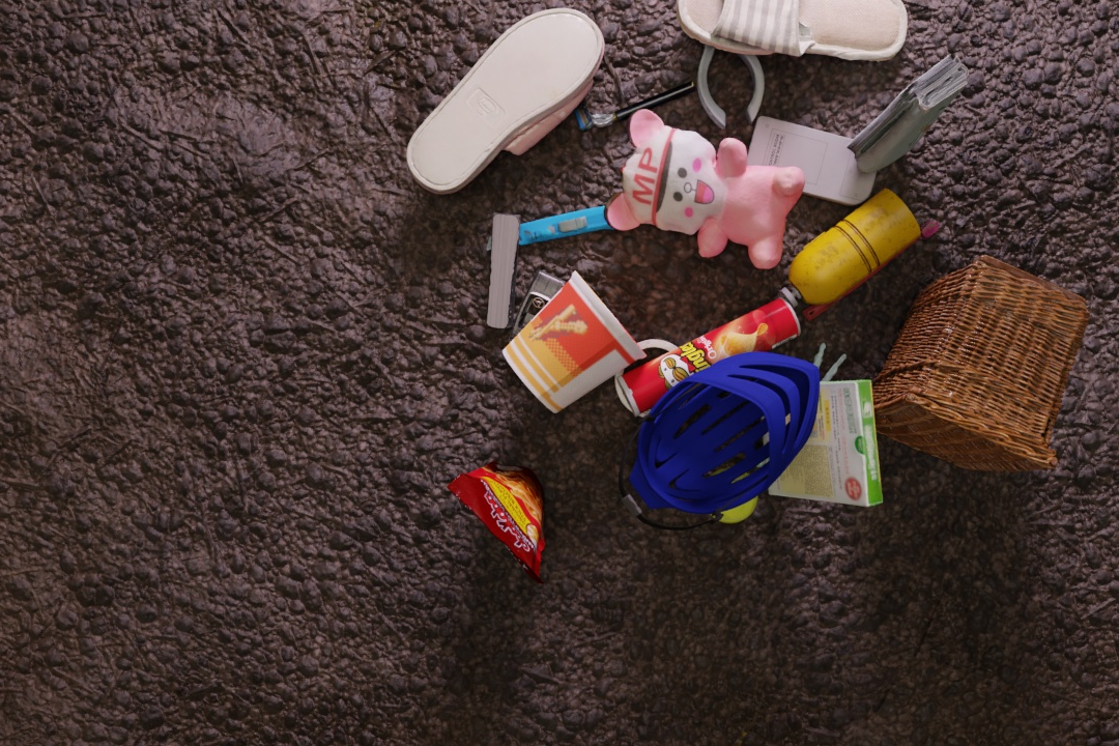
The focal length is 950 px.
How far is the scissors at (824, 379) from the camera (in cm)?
113.8
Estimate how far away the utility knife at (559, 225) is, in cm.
112.8
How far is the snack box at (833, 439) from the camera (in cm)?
105.6
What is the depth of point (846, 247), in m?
1.061
